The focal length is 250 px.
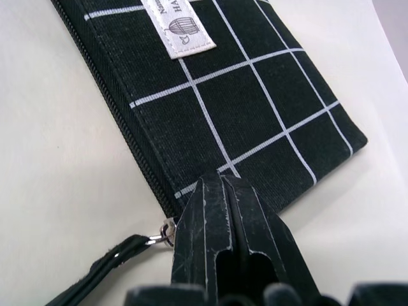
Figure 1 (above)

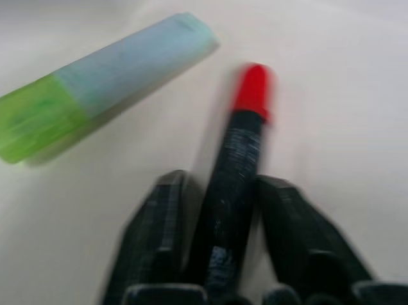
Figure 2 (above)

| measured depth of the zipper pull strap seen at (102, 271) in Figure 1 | 9.2 centimetres |
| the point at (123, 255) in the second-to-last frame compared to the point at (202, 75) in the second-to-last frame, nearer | the point at (123, 255) in the second-to-last frame |
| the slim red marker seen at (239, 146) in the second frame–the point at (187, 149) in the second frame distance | 2.6 centimetres |
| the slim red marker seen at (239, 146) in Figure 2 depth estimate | 9.8 centimetres |
